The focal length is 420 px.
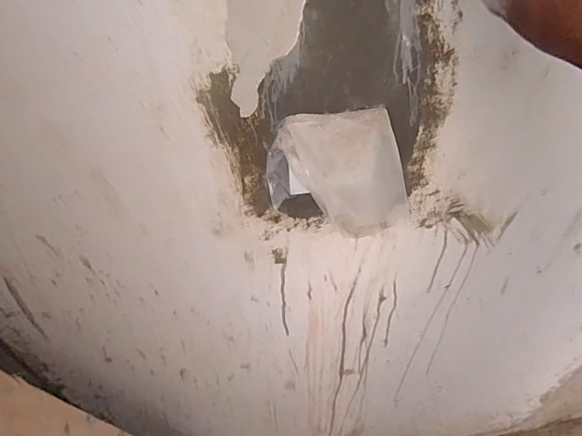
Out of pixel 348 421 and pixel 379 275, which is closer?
pixel 379 275

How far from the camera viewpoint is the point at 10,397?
0.421 metres

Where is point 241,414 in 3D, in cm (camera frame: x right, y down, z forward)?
(-9.9, 39.5, 85.0)

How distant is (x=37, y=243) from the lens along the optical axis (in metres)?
0.428

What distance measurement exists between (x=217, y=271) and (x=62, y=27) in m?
0.300

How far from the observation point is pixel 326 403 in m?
0.873

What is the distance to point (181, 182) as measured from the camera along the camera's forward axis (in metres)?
0.406

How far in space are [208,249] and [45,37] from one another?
25.6cm

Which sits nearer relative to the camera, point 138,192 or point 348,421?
point 138,192

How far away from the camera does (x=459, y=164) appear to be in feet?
1.464

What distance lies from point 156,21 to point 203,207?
186 mm

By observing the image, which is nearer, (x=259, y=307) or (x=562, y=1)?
(x=562, y=1)

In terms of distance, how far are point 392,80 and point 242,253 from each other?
252 mm

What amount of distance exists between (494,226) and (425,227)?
0.311ft

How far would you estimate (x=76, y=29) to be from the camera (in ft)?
0.969

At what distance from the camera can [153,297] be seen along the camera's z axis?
0.525 metres

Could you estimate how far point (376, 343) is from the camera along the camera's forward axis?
70.8 centimetres

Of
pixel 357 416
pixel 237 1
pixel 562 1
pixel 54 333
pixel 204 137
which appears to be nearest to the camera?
pixel 562 1

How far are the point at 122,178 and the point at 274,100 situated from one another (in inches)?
6.20

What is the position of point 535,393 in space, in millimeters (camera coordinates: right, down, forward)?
(598, 430, 1036)

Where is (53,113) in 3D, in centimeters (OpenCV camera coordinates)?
(-18.7, -8.2, 33.3)

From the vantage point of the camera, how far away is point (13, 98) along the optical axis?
1.049 feet

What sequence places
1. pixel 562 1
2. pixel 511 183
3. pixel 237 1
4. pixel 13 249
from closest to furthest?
pixel 562 1 < pixel 237 1 < pixel 13 249 < pixel 511 183
